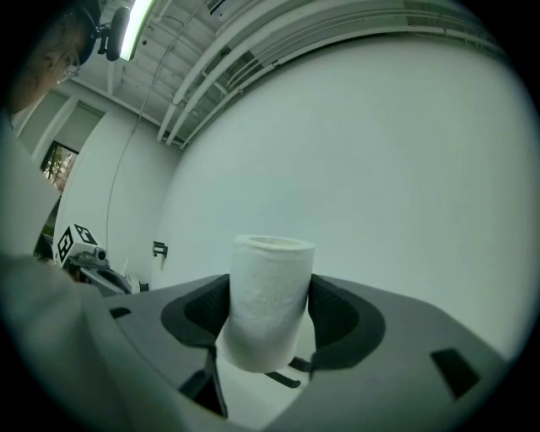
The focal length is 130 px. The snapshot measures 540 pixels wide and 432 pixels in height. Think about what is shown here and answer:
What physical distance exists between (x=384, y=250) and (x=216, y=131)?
51.28 inches

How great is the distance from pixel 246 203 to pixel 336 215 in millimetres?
269

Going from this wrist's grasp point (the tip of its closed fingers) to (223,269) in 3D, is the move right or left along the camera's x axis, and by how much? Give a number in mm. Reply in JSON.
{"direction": "left", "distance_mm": 146}

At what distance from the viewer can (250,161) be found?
471 mm

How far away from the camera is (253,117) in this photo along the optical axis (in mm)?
605

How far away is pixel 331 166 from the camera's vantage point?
271 mm

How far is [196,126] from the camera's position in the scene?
155.9 centimetres

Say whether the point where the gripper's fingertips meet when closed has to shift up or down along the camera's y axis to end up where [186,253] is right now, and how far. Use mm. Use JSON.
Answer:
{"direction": "down", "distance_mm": 155}

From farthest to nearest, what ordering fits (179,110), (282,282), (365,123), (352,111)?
1. (179,110)
2. (352,111)
3. (365,123)
4. (282,282)

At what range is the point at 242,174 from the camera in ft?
1.554

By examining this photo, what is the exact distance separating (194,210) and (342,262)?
734 mm

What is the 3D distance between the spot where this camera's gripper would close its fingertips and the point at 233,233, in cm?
31.7

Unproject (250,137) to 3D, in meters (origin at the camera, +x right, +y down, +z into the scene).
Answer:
(-0.093, -0.354, 0.539)

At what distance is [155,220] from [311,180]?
7.082ft

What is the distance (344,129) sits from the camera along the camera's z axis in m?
0.272

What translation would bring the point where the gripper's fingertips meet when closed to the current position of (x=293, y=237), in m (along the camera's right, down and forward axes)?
(0.059, 0.000, 0.172)

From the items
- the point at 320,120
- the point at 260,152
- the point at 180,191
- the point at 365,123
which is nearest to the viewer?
the point at 365,123

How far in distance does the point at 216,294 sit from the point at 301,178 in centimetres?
30.2

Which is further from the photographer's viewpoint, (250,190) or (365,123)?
(250,190)

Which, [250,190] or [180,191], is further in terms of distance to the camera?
[180,191]

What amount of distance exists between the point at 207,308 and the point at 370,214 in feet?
0.872

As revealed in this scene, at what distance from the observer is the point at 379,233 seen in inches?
7.12

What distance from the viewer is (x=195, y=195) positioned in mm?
731

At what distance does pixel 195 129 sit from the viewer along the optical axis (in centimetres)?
137.7

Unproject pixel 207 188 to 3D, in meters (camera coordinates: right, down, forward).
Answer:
(-0.331, -0.135, 0.634)

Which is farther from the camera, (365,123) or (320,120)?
(320,120)

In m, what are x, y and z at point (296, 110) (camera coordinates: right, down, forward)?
(0.103, -0.400, 0.411)
